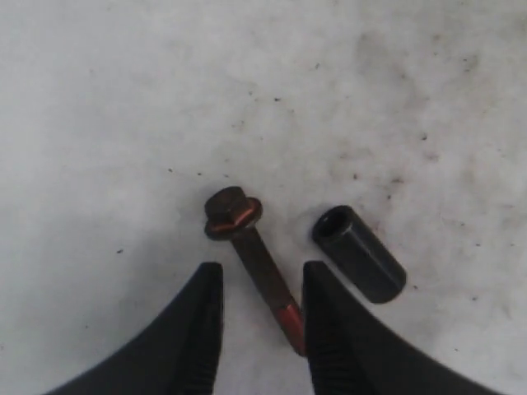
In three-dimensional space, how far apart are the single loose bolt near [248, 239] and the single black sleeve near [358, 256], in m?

Around 0.038 m.

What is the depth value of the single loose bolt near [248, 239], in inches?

Around 5.1 in.

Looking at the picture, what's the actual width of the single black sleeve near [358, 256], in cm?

Around 1.7 cm.

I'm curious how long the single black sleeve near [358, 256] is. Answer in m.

Around 0.038 m.

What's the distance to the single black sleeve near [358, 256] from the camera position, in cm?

Around 13.5 cm.

